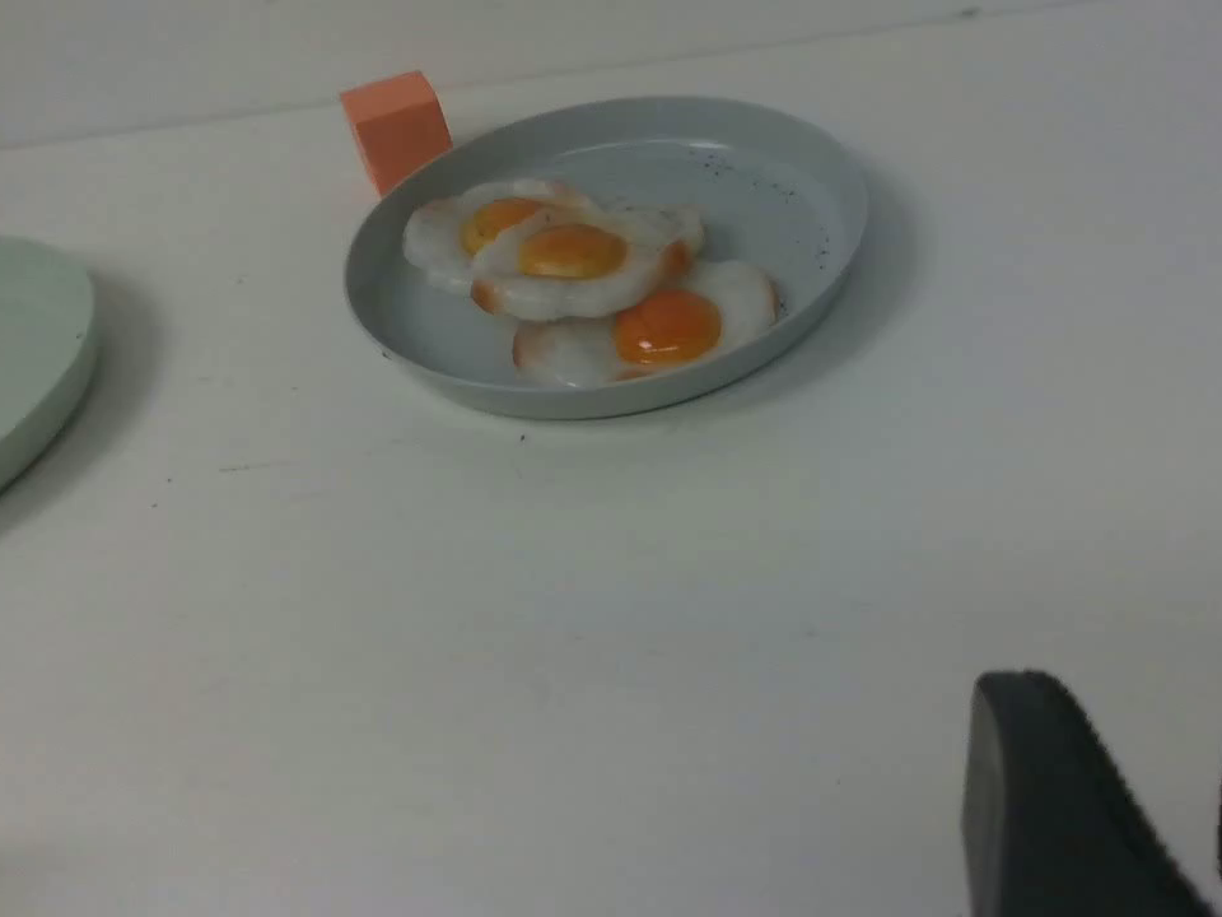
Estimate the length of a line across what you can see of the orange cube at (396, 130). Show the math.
True size ≈ 3.7 cm
Edge pixels: (358, 146), (443, 113)
Apparent size = √((443 − 358)² + (146 − 113)²) = 91 px
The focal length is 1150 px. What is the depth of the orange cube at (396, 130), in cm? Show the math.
Distance = focal length × true size ÷ apparent size = 1150 × 3.7 ÷ 91 = 46.8 cm
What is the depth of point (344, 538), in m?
0.34
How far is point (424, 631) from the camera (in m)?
0.32
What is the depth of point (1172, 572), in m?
0.30
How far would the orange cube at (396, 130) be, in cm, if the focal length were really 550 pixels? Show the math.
Distance = focal length × true size ÷ apparent size = 550 × 3.7 ÷ 91 = 22.4 cm
